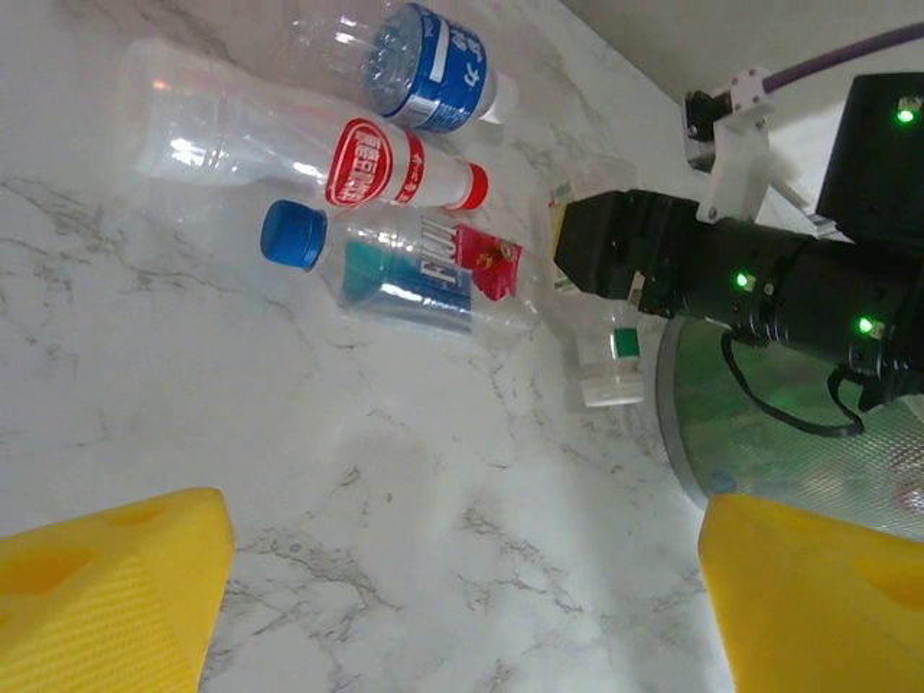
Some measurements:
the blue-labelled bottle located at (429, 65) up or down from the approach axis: up
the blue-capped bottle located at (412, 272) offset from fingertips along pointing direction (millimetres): 197
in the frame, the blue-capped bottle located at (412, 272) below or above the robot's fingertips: above
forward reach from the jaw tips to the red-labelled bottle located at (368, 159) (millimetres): 221
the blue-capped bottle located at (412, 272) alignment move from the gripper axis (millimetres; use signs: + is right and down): [-29, 36]
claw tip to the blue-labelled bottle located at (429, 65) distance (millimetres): 280
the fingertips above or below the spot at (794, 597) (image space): above
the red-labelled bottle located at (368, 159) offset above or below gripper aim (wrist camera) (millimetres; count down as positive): -14
